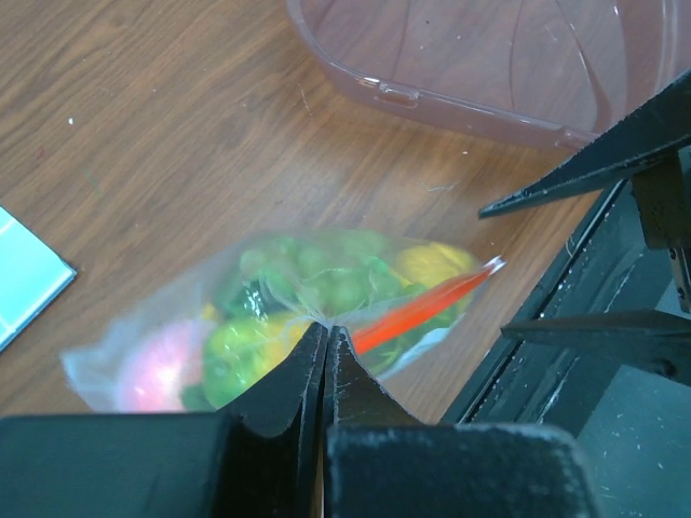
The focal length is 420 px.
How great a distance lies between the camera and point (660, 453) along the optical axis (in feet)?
1.542

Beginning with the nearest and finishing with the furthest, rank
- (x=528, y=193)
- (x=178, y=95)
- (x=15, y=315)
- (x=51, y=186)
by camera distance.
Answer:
(x=528, y=193) < (x=15, y=315) < (x=51, y=186) < (x=178, y=95)

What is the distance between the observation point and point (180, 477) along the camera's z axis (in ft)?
0.100

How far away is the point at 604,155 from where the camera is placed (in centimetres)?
17.0

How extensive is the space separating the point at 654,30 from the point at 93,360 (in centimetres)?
70.5

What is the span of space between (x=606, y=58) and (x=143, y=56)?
1.843 feet

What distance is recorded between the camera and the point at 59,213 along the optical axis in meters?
0.412

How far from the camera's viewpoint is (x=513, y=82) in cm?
51.6

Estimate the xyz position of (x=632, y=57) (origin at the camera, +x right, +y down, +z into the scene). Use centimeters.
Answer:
(33.6, -24.6, 50.0)

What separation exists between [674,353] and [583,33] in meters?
0.537

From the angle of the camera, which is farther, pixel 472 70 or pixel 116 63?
pixel 472 70

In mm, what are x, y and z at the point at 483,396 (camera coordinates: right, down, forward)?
(142, 145, 454)

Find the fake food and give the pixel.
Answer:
(325, 283)

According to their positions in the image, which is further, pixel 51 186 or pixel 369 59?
pixel 369 59

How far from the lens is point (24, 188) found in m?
0.409

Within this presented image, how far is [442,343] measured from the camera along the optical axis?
455 millimetres

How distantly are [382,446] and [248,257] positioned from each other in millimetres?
410

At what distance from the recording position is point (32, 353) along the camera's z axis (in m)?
0.390
